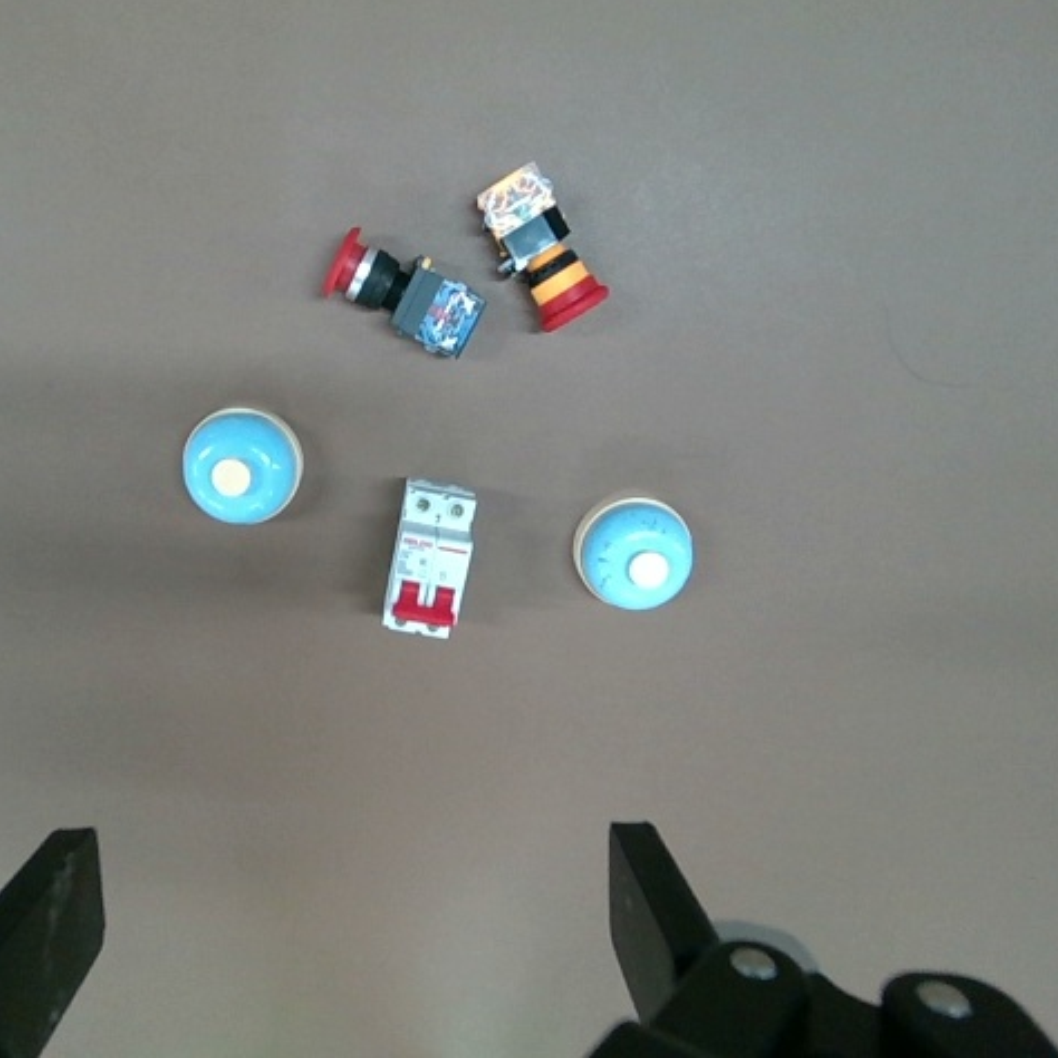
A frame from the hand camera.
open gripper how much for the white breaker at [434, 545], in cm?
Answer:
~4 centimetres
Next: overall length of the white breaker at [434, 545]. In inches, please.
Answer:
~3 inches
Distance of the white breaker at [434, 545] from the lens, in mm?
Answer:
~427 millimetres
